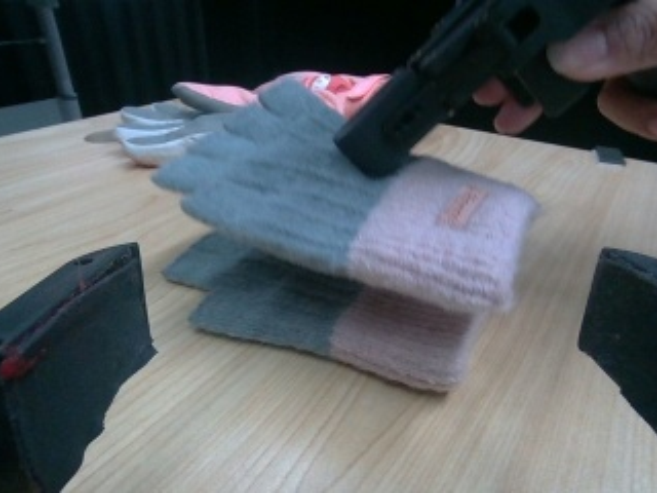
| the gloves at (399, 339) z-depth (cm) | 17.8 |
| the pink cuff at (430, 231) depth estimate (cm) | 15.4 |
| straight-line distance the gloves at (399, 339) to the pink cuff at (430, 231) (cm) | 4.9 |
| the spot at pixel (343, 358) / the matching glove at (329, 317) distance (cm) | 1.9 |
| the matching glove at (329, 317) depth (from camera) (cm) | 19.1 |
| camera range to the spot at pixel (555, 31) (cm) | 14.1 |
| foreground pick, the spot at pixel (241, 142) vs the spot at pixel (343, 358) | spot at pixel (343, 358) |
